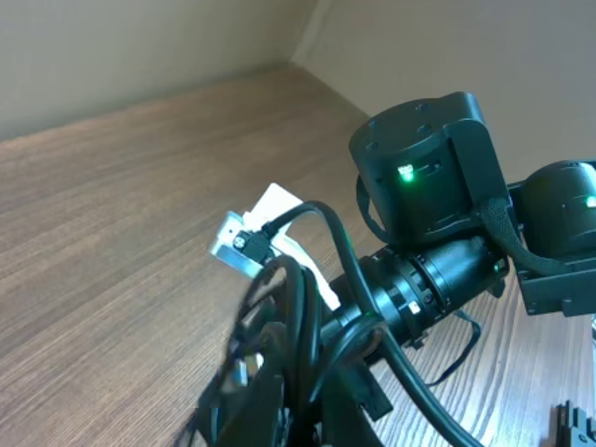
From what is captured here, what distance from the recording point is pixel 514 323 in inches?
26.35

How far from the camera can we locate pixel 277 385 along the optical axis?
76mm

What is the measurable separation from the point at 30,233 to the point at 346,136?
0.582 meters

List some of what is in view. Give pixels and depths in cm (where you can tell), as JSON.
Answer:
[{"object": "small silver-and-white plug", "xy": [237, 241], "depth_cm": 23.5}, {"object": "wires", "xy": [295, 329]}]

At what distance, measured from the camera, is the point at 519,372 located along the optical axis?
0.599 metres

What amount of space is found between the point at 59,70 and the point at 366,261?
470 millimetres

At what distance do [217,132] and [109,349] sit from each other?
0.392 meters

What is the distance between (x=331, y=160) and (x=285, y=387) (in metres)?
0.711

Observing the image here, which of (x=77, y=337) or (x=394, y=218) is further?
(x=77, y=337)

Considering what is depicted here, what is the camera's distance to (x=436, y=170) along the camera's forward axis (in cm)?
21.6

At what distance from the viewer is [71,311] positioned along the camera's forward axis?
40.5 centimetres

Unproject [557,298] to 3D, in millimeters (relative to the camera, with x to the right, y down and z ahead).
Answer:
(134, 39, 223)

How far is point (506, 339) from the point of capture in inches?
24.95

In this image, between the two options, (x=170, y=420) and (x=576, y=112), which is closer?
(x=170, y=420)

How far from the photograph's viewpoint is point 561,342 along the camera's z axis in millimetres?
686

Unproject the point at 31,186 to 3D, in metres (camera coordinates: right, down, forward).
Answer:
(-0.293, -0.041, 0.480)

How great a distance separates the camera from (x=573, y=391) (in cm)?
61.9
